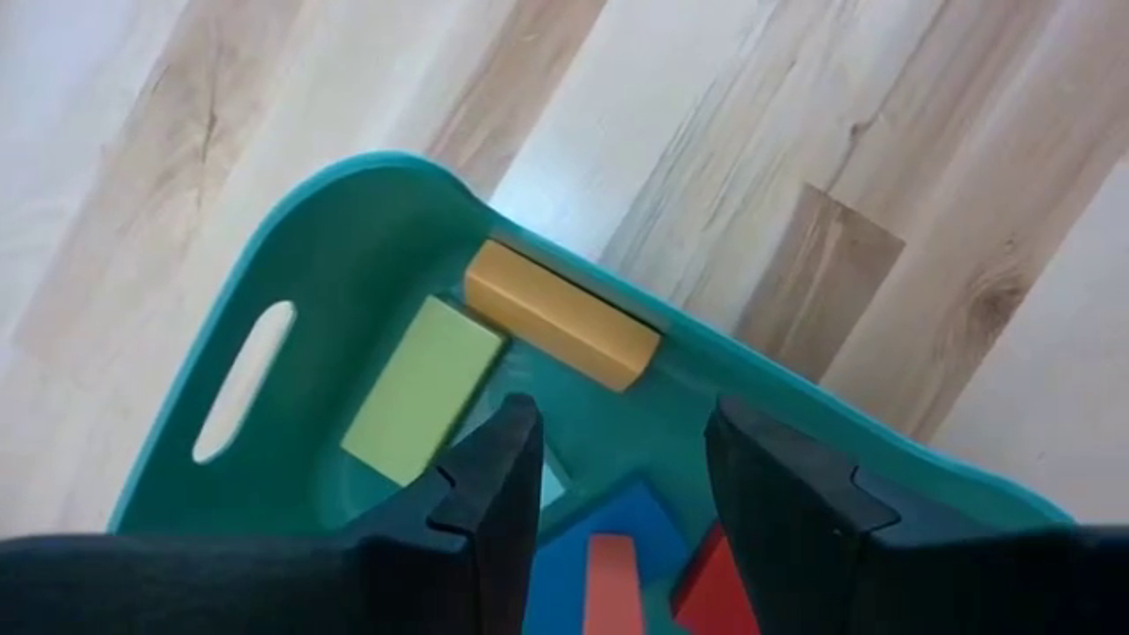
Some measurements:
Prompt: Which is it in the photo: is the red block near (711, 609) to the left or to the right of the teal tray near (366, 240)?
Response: Right

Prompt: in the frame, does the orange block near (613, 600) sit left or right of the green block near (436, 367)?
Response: Right

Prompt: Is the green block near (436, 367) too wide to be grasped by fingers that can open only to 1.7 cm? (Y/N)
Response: Y

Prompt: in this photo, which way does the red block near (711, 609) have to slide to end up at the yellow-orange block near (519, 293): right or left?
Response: Left

